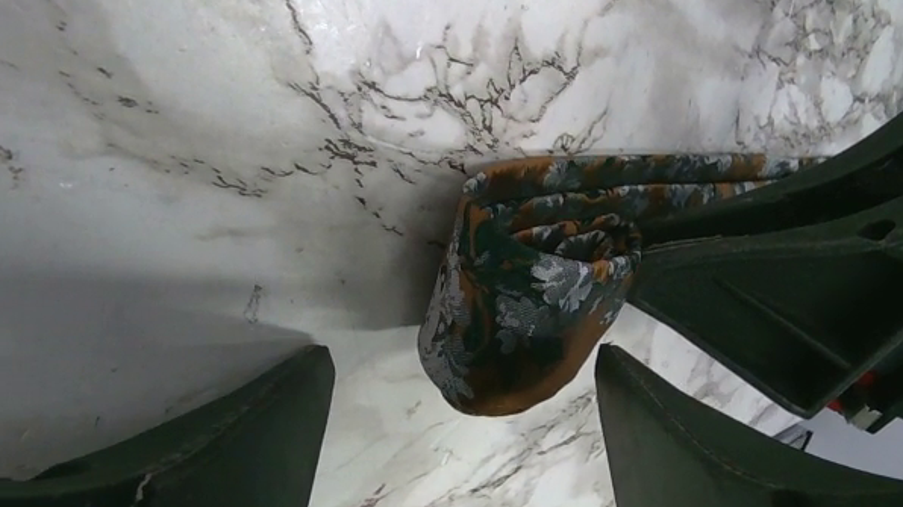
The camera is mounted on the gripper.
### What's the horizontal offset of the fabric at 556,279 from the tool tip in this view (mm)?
Right: 21 mm

